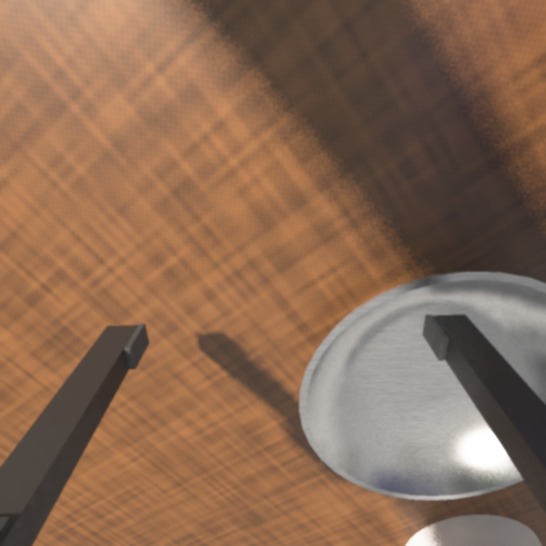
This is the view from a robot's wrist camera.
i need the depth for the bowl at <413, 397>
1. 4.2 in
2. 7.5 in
2

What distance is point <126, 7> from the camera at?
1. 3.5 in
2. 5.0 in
2

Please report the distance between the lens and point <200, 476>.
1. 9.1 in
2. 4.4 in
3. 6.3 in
1

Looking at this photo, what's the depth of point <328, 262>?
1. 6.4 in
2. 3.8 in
1

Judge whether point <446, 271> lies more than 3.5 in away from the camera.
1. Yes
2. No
1

